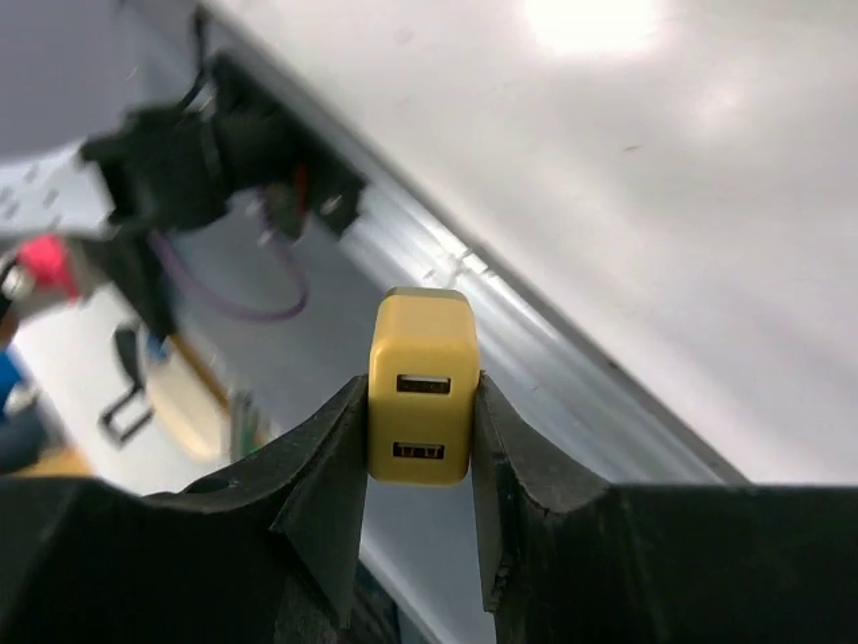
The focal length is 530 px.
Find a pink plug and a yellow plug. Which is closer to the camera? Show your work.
Pink plug: at (43, 255), depth ~ 117.6 cm
Yellow plug: at (424, 356), depth ~ 12.3 cm
Compare the depths: 12.3 < 117.6
Closer: yellow plug
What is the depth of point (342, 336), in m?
0.543
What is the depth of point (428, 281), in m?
0.414
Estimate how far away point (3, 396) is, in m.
2.210
